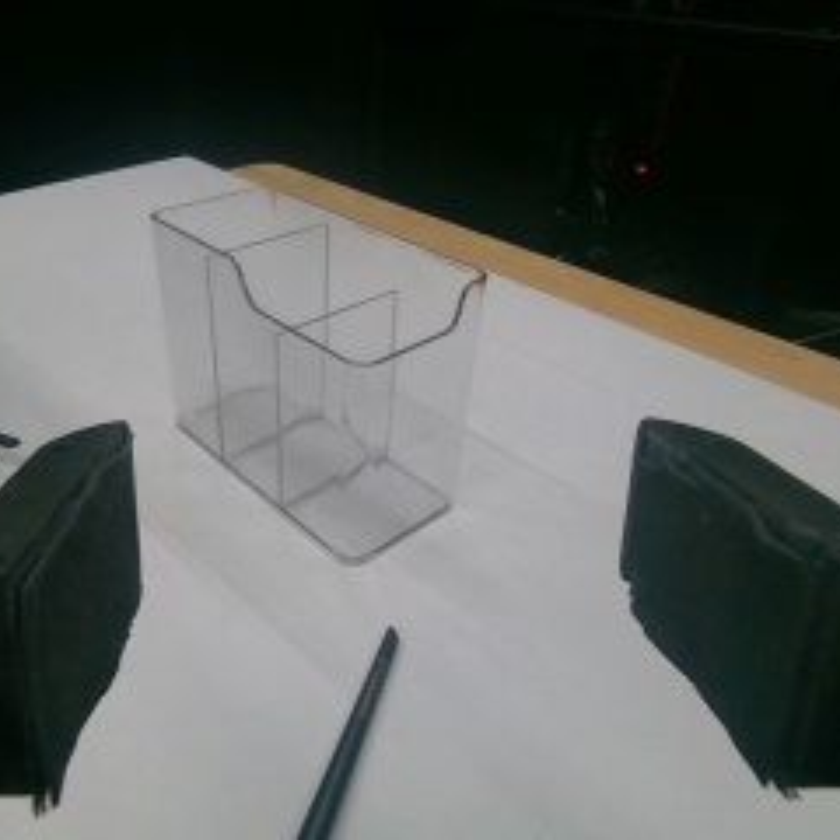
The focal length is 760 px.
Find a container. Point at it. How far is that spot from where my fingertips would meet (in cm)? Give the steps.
Where the fingertips would meet: at (377, 464), depth ≈ 11.2 cm
Container: at (330, 411), depth ≈ 25.3 cm
Forward = object depth - fingertip depth = 25.3 - 11.2 = 14.1 cm
Right of the fingertips ≈ -0.4 cm
Down from the fingertips ≈ -0.9 cm
Total distance = sqrt(forward^2 + right^2 + down^2) = sqrt(14.1^2 + (-0.4)^2 + (-0.9)^2) = 14.1 cm
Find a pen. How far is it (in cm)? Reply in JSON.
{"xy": [358, 726], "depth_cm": 22.4}
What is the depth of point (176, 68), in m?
1.191
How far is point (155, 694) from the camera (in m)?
0.237
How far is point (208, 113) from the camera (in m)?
1.263
